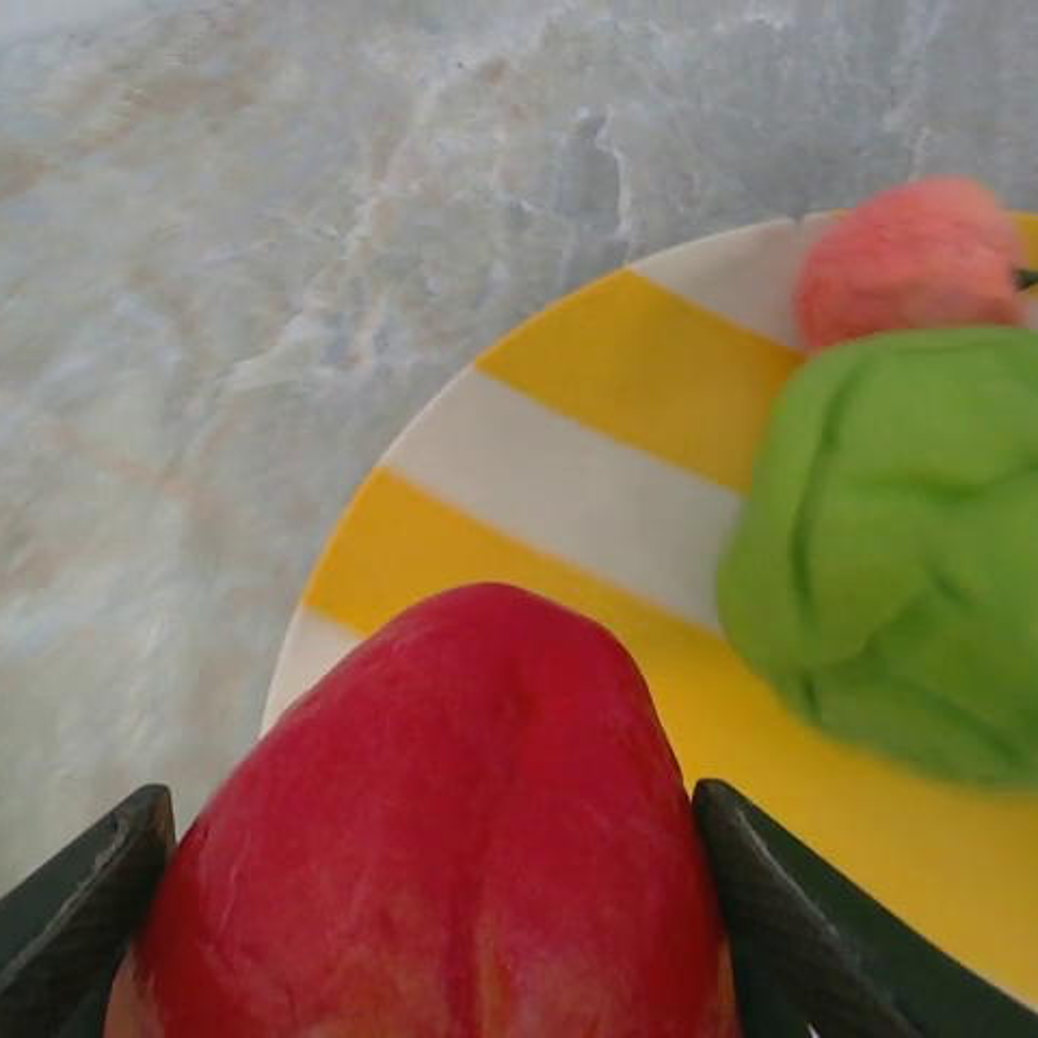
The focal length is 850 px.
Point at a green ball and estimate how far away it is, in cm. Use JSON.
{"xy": [909, 567], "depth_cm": 11.0}
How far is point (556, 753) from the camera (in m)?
0.083
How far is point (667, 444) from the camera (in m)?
0.180
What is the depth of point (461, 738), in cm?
8.2
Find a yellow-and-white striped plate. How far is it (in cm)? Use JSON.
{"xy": [576, 470], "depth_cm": 18.2}
